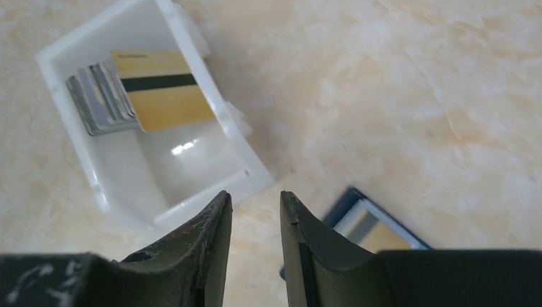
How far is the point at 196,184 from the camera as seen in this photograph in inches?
11.72

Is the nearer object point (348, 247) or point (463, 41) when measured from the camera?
point (348, 247)

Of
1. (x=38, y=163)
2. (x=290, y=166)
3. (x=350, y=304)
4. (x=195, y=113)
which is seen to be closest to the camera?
(x=350, y=304)

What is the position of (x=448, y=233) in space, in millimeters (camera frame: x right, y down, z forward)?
(150, 68, 262)

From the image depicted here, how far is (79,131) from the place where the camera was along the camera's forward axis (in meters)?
0.235

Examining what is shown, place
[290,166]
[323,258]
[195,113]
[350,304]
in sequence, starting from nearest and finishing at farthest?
[350,304] < [323,258] < [195,113] < [290,166]

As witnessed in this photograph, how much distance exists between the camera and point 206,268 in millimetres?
82

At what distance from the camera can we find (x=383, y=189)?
272 mm

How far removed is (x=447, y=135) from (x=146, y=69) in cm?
26.1

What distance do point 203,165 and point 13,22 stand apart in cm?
28.4

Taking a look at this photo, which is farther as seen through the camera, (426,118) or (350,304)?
(426,118)

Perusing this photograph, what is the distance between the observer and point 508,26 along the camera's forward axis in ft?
0.871

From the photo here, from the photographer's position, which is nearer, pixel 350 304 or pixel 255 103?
pixel 350 304

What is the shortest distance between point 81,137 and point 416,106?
27.8 cm

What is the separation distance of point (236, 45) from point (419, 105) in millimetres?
178

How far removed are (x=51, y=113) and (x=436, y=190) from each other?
0.393 m

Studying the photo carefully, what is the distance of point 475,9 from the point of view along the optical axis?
270mm

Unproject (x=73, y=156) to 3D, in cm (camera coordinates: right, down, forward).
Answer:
(-21.0, 0.3, 32.0)

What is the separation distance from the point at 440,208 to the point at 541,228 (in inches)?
3.06

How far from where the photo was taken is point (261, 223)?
0.286m

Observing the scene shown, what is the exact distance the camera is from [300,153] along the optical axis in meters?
0.285

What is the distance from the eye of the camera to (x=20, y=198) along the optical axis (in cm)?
32.7

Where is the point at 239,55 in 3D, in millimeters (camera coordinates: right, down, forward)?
(-31, -95, 300)
